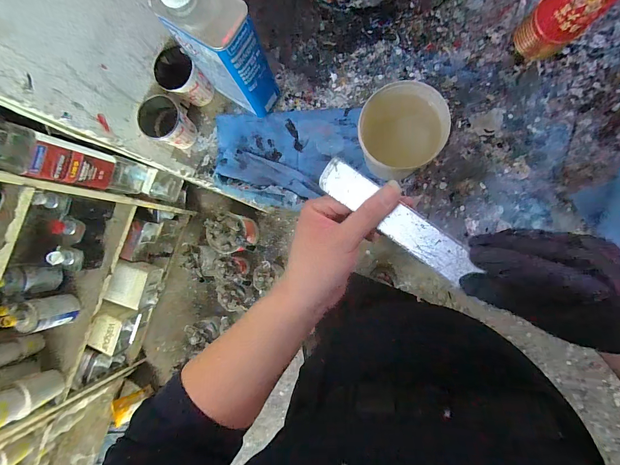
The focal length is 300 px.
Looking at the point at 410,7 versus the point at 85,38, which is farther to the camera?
the point at 410,7

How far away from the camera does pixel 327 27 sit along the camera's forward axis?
50.5 cm

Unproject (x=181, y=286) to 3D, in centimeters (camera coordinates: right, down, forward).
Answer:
(-61.9, 26.1, 145.8)

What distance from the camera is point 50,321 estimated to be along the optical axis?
3.042ft

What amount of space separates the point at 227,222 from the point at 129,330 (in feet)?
1.85

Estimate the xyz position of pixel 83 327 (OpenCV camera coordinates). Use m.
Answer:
(-0.768, 0.324, 1.024)

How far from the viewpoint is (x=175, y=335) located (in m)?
1.47

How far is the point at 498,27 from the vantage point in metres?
0.47

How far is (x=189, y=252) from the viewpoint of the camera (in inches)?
51.40

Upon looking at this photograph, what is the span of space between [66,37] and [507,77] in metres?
0.59

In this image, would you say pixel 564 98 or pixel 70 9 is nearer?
pixel 70 9

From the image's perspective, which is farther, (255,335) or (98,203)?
(98,203)

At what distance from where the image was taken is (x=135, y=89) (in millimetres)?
457

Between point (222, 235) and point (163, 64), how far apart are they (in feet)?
2.68

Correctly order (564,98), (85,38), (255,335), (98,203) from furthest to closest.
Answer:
(98,203), (564,98), (85,38), (255,335)

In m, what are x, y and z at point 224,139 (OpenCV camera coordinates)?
(-0.146, -0.160, 0.519)

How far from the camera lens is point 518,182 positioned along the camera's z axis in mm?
464

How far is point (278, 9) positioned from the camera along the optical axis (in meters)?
0.52

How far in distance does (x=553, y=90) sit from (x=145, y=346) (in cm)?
164.4

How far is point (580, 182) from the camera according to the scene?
1.435 feet

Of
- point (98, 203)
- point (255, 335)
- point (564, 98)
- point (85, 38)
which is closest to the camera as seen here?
point (255, 335)

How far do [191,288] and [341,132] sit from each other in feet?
3.97

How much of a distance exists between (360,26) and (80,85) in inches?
16.44
